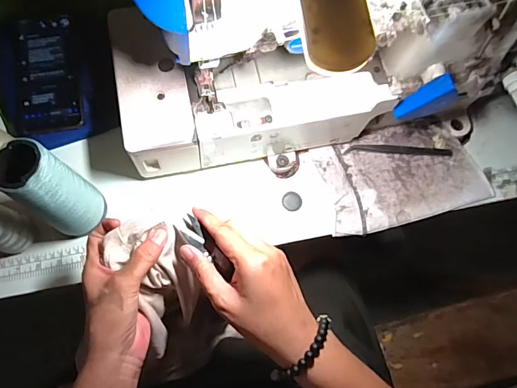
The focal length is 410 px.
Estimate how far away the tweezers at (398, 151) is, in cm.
52.8
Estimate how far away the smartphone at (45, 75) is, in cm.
52.8
